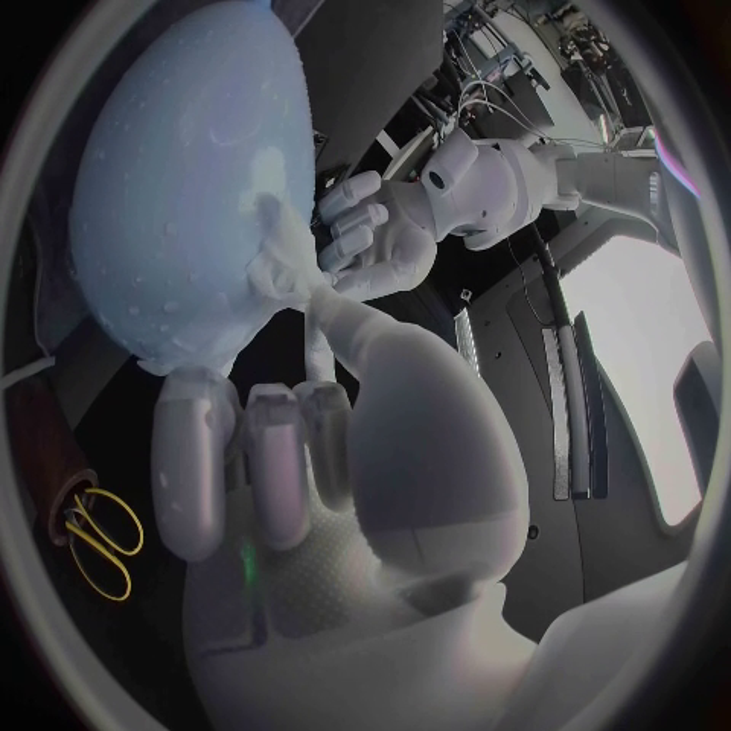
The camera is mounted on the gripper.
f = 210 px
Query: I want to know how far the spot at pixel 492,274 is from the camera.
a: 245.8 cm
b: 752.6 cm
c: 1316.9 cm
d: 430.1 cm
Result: a
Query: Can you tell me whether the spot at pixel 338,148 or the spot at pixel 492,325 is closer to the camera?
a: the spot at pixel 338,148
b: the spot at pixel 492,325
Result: a
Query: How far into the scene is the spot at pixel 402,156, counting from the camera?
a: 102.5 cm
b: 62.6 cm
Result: a
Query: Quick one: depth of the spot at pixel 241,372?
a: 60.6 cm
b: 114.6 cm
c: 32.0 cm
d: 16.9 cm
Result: a
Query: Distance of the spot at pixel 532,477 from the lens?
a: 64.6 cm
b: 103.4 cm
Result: b
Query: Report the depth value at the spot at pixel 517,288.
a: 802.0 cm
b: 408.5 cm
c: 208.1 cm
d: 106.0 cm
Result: c
